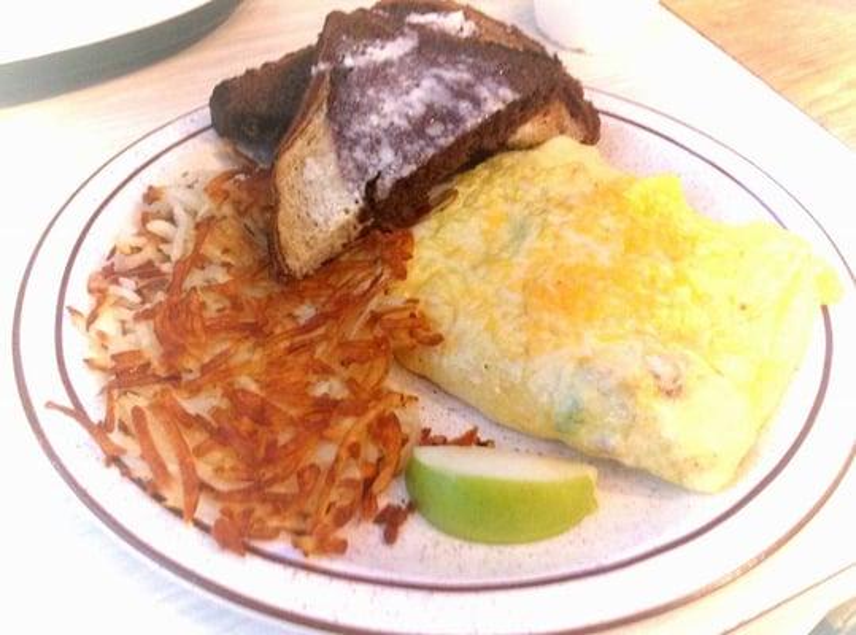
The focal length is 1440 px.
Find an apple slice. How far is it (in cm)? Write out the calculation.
Location: (499, 492)
Edge pixels: (405, 481), (596, 502)
Size in pixels = √((596 - 405)² + (502 - 481)²) = 192 px
Physical size ≈ 6.3 cm
Depth = focal length × physical size / size in pixels = 1440 × 6.3 / 192 = 47.2 cm
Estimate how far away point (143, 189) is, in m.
0.594
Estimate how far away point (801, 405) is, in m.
0.504
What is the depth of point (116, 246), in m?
0.567
